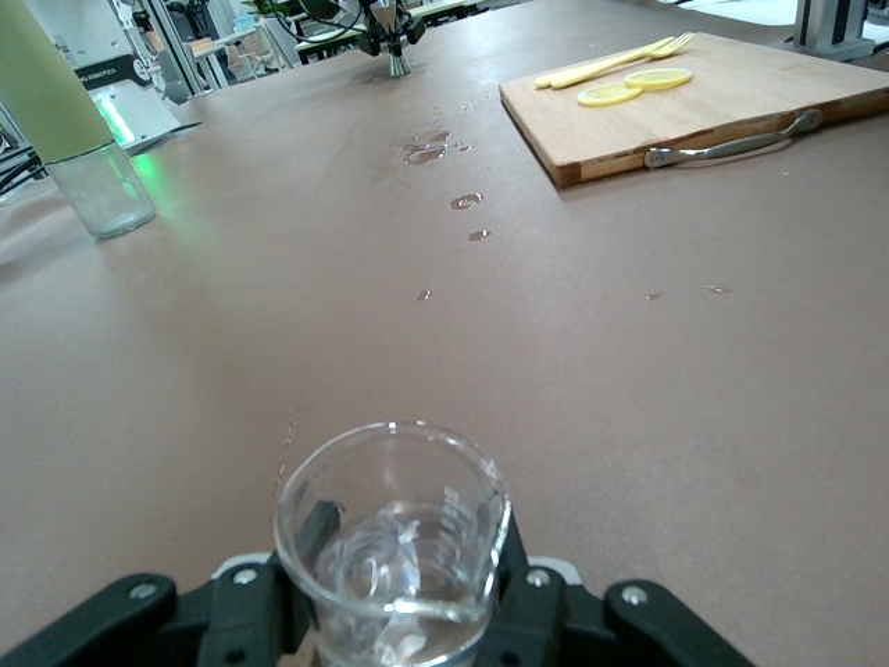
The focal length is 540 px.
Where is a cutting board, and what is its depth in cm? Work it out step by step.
Position in the image: (748, 89)
Opposite edges: (525, 135), (833, 62)
Size in the image = √((833 - 525)² + (135 - 62)²) = 317 px
Real size ≈ 24.1 cm
Distance = focal length · real size / size in the image = 540 · 24.1 / 317 = 41.1 cm
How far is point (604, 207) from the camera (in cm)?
34.0
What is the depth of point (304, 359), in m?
0.280
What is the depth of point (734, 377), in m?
0.199
